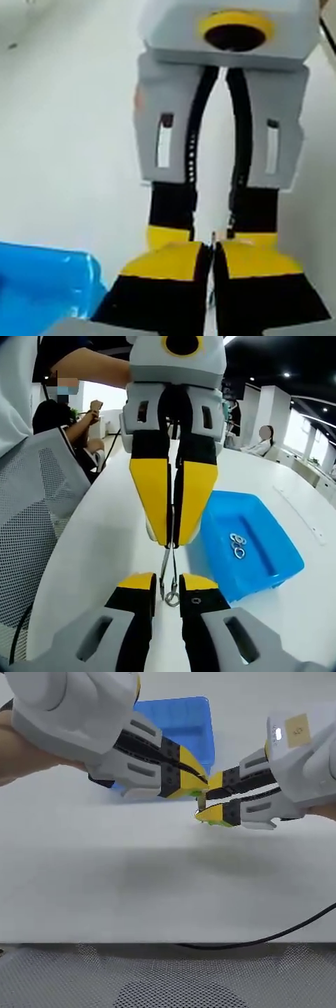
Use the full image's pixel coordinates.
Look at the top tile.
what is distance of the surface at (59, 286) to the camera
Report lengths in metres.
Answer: ~0.217 m
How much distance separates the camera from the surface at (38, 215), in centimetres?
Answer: ~27.4 cm
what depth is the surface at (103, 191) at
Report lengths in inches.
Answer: ~11.2 in
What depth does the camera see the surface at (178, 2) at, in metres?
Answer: ~0.100 m
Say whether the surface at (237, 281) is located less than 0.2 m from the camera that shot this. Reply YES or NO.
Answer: YES
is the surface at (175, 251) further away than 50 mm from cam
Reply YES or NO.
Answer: YES
